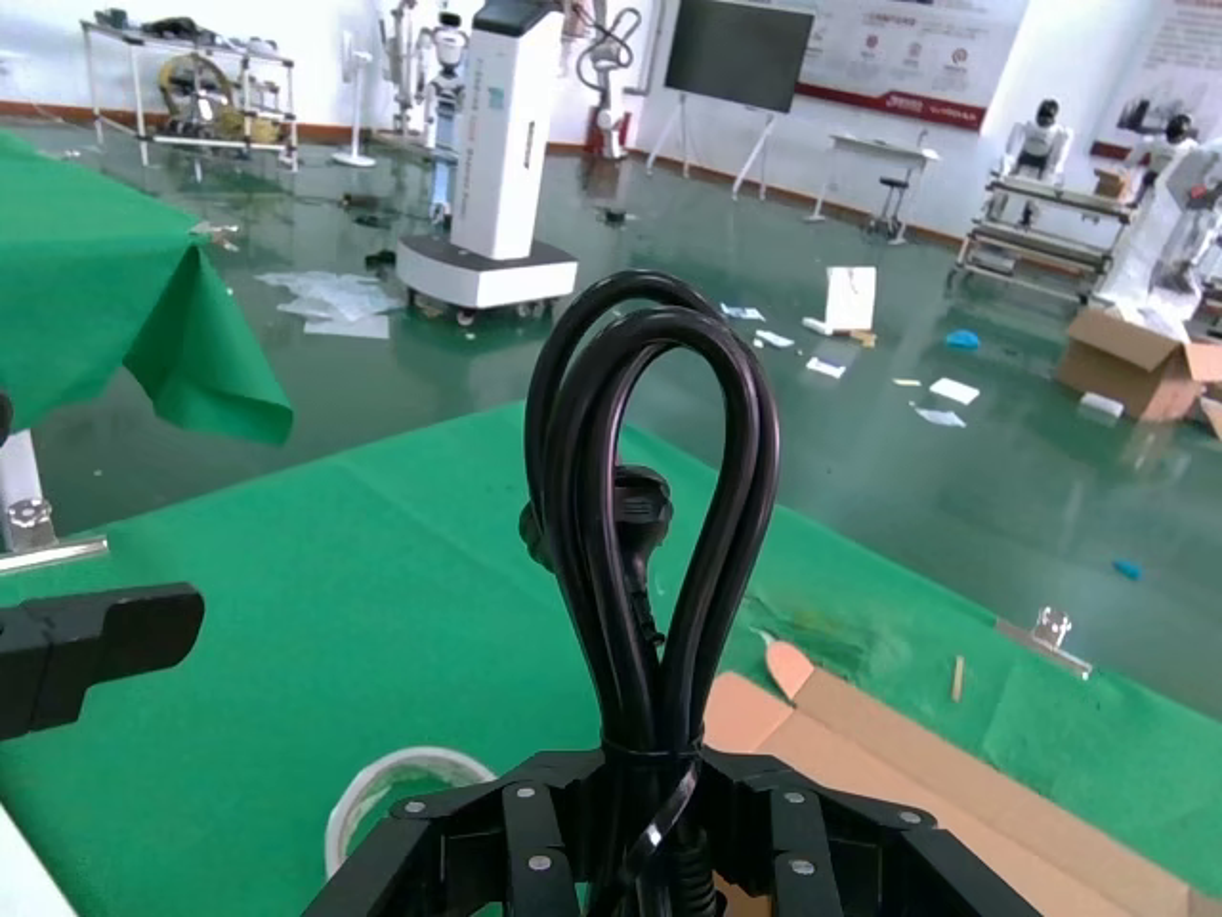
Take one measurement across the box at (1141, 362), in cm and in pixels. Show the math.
True size: about 39.3 cm
Edges: (1127, 413), (1151, 331)
Apparent size = sqrt((1151 - 1127)^2 + (413 - 331)^2) = 85 px
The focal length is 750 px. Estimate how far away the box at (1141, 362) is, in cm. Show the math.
Depth = focal length * true size / apparent size = 750 * 39.3 / 85 = 346.8 cm
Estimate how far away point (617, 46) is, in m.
2.844
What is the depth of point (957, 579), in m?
2.161
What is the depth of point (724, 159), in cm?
759.0
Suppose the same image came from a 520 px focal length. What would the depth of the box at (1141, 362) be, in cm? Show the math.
Depth = focal length * true size / apparent size = 520 * 39.3 / 85 = 240.4 cm
